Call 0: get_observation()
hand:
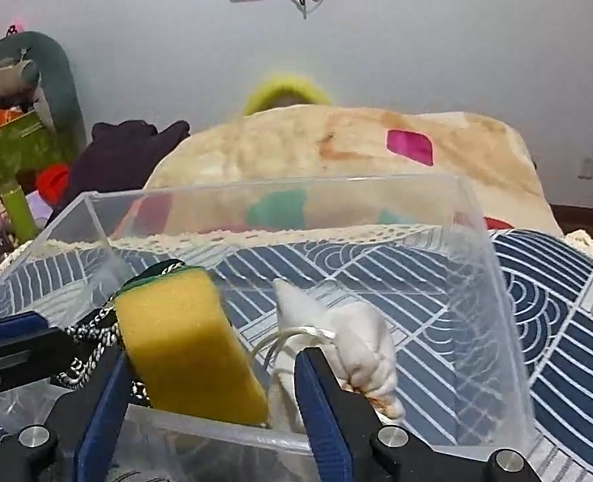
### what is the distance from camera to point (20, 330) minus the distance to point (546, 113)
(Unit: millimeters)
Around -1201 mm

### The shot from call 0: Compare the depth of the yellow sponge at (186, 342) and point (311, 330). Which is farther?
Point (311, 330)

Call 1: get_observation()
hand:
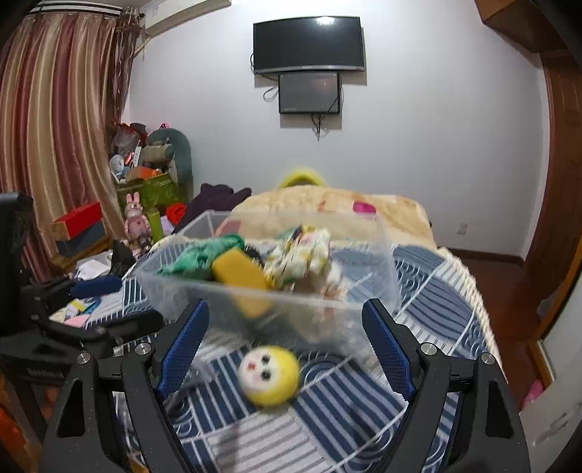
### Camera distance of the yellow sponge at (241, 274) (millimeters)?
Around 200 mm

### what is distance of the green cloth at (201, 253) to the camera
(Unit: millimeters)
Around 209 mm

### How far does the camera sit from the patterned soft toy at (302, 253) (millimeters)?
Around 183 mm

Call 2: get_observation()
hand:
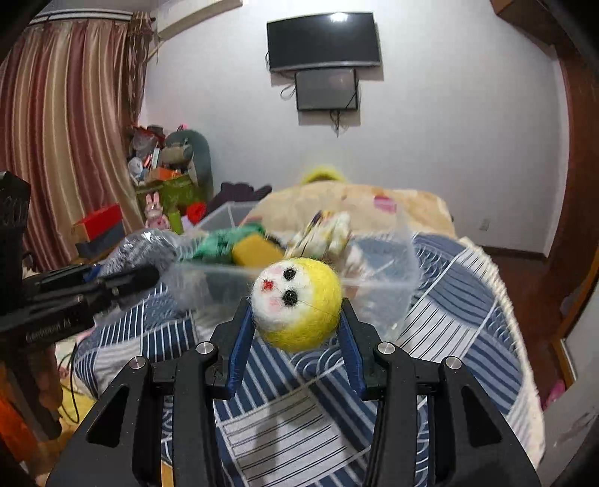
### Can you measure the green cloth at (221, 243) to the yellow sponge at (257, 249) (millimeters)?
Around 36 mm

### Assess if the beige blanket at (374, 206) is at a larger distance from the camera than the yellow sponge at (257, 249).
Yes

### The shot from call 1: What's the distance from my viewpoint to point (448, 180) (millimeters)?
Around 1333 mm

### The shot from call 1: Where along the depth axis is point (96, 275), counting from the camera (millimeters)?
Around 610 mm

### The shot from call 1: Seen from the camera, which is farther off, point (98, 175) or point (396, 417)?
Point (98, 175)

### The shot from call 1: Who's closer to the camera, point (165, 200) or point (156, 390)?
Point (156, 390)

